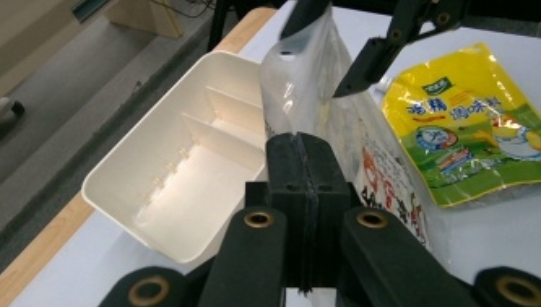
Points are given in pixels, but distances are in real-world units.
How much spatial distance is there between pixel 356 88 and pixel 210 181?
277 millimetres

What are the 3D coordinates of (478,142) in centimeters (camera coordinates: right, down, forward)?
(21.4, -1.2, 36.9)

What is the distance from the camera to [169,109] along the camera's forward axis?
0.412 metres

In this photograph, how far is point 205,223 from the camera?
40.1cm

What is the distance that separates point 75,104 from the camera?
1.588 metres

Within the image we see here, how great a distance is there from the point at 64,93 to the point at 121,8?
524 mm

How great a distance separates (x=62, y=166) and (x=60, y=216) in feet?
3.477

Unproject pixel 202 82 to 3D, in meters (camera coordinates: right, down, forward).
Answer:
(-0.086, -0.091, 0.440)

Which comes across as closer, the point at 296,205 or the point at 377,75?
the point at 296,205

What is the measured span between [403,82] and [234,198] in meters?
0.254

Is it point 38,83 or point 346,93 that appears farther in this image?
point 38,83

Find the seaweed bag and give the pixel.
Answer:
[302,86]

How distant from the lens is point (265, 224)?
0.071 m

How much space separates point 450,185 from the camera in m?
0.347

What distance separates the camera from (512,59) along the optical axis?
44.3 cm

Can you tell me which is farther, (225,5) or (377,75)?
(225,5)

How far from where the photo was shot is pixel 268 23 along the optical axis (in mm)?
599

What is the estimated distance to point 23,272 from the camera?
1.441ft
